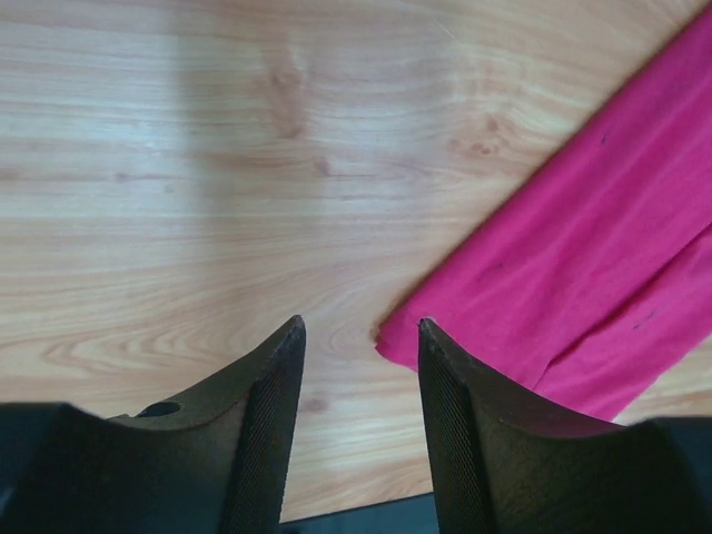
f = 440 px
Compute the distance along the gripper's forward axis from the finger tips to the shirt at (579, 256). The shirt at (579, 256) is 8.3 cm ahead.
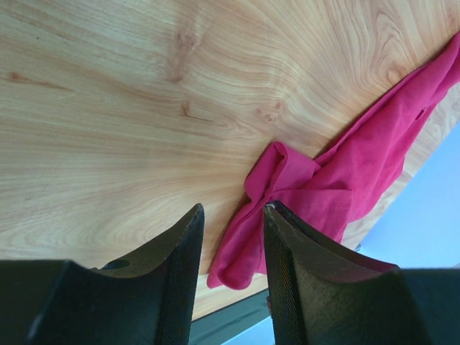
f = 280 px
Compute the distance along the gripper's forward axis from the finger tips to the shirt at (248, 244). The shirt at (248, 244) is 4.0 cm ahead.
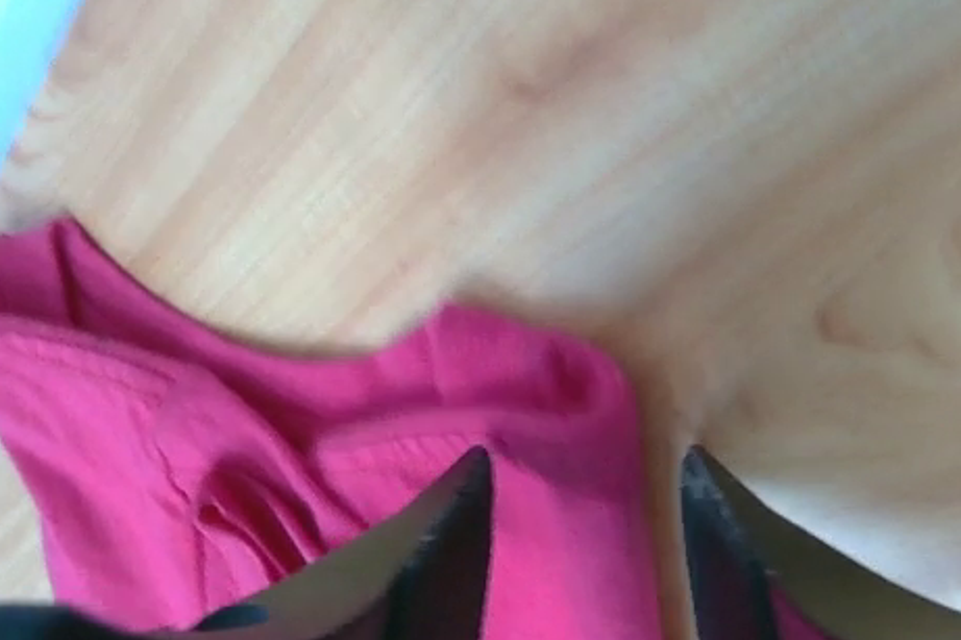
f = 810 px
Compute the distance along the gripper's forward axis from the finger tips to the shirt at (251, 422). The shirt at (251, 422) is 3.3 cm ahead.
